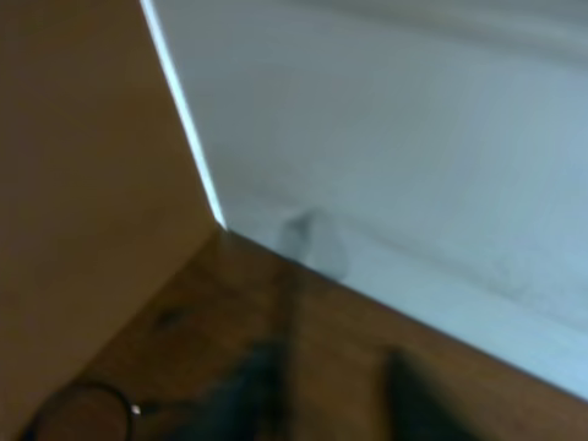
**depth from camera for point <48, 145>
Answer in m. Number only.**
0.372

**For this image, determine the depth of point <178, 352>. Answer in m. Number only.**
0.512

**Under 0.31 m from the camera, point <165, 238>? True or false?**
false

